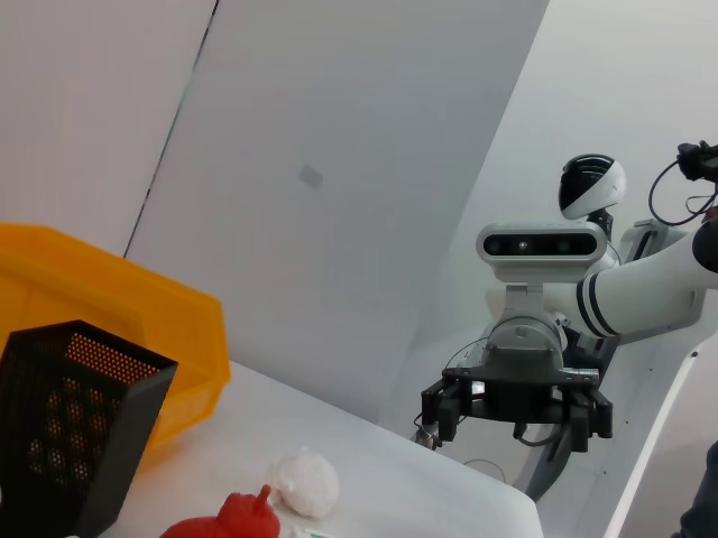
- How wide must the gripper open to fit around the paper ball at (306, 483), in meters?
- 0.059 m
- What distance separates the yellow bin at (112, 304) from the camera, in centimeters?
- 47.2 cm
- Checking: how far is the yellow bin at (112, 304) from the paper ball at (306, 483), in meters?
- 0.207 m
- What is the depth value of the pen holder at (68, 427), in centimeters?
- 36.4 cm
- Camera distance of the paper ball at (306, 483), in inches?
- 21.4 in
